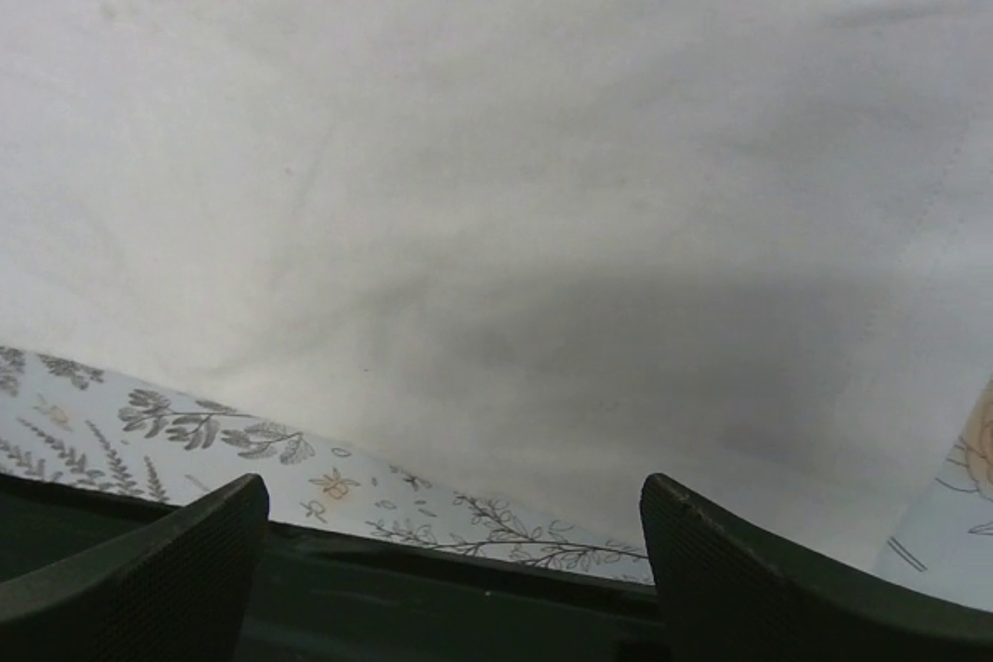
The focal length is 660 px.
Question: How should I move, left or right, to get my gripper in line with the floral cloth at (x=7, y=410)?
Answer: Left

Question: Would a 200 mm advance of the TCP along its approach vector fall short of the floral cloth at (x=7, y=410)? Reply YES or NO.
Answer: NO

